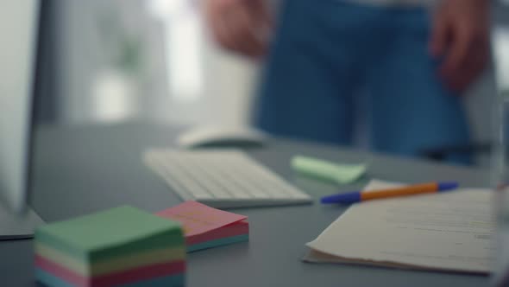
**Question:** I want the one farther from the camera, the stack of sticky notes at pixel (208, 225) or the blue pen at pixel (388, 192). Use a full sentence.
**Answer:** Between the stack of sticky notes at pixel (208, 225) and the blue pen at pixel (388, 192), the greater distance from the camera belongs to the blue pen.

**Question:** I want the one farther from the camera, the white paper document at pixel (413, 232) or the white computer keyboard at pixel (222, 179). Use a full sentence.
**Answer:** Between the white paper document at pixel (413, 232) and the white computer keyboard at pixel (222, 179), the greater distance from the camera belongs to the white computer keyboard.

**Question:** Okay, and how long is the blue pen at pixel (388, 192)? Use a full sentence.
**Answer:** Lengthwise, the blue pen at pixel (388, 192) comes in at around 14.1 centimetres.

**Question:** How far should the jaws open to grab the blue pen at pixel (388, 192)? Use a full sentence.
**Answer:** The blue pen at pixel (388, 192) measures 0.7 centimetres across.

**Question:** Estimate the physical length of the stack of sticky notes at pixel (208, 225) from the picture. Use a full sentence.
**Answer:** A ruler laid along the stack of sticky notes at pixel (208, 225) would read about 8.1 centimetres.

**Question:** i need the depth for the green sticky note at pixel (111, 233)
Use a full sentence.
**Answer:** The distance between the lens and the green sticky note at pixel (111, 233) is 71.0 centimetres.

